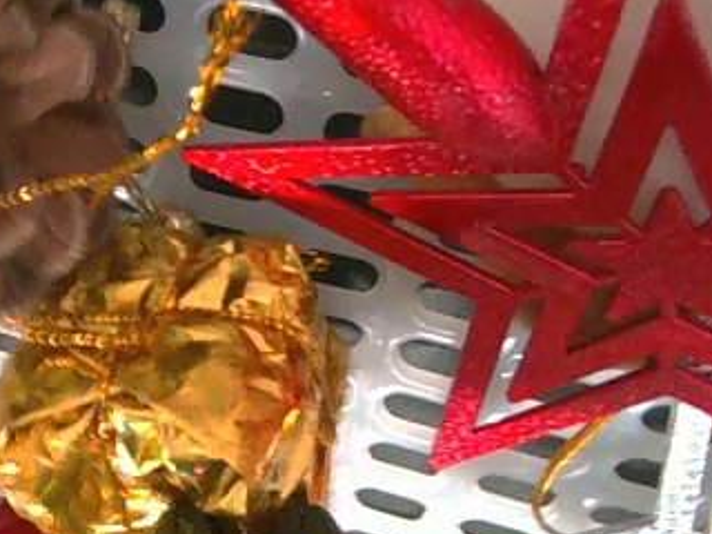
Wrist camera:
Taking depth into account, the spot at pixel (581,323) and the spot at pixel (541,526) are 4.7 cm apart.
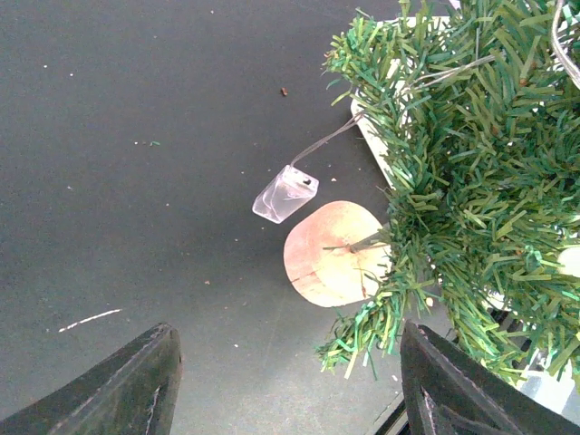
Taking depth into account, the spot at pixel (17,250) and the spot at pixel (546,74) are 33.9 cm apart.
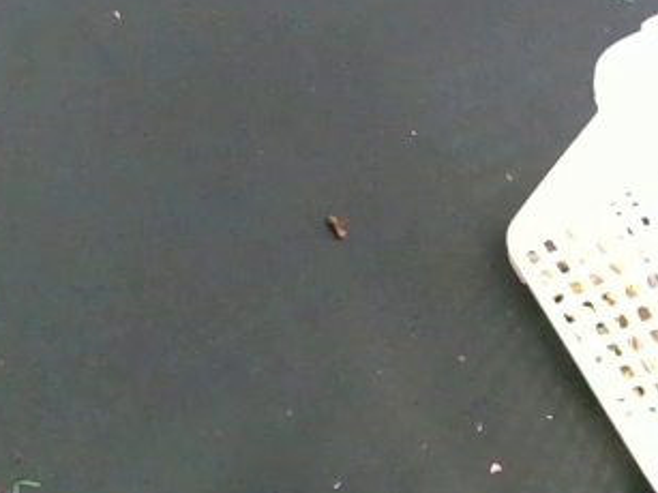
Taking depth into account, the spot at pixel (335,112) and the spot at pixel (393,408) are 13.9 cm apart.
